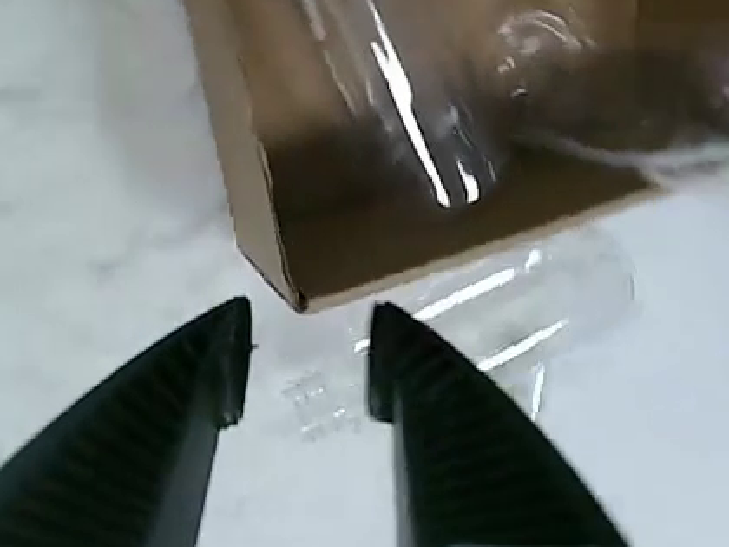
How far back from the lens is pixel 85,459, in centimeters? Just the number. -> 9.8
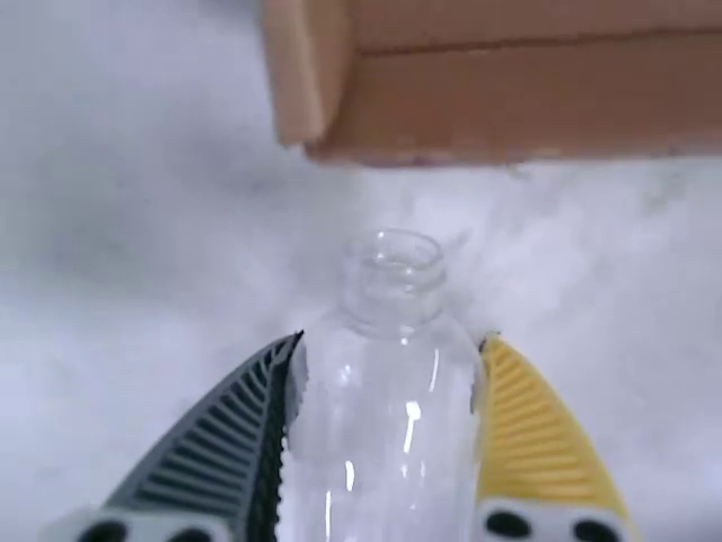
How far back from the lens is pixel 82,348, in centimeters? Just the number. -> 14.1
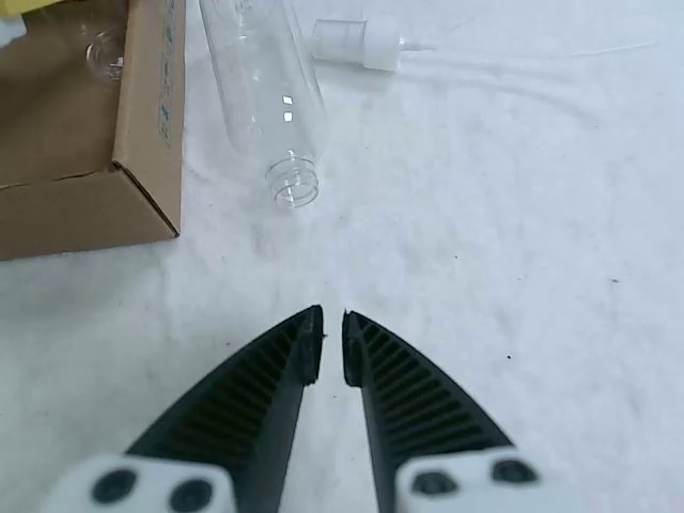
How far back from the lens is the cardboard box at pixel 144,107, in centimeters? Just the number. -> 18.8
